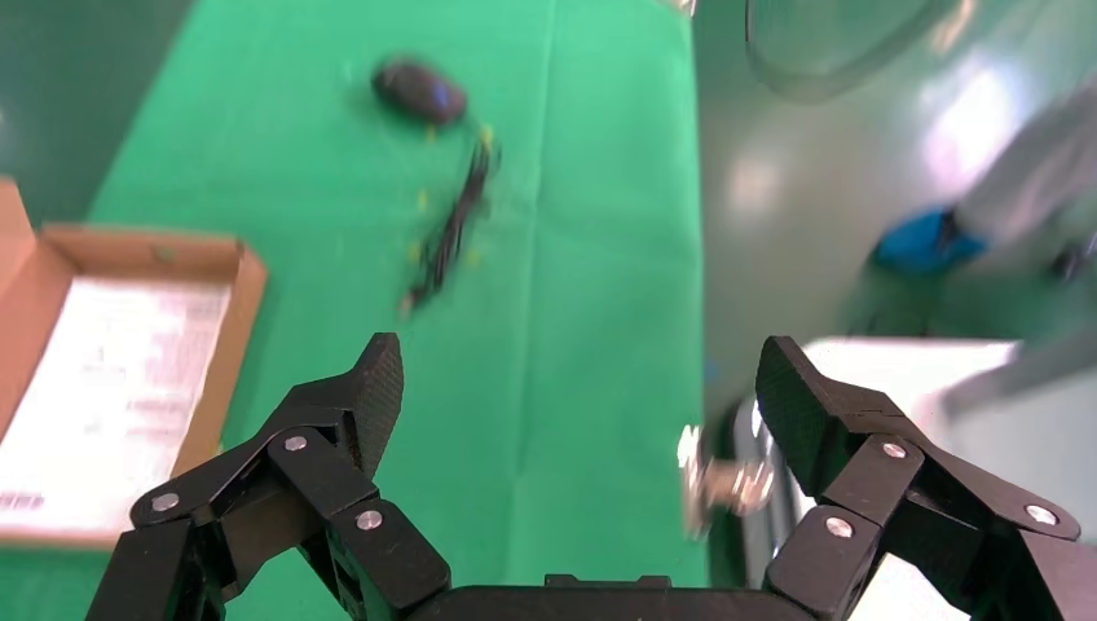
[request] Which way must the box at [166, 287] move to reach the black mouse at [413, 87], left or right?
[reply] right
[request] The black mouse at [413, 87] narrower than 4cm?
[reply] nope
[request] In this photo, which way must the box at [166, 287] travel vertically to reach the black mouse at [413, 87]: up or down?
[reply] up
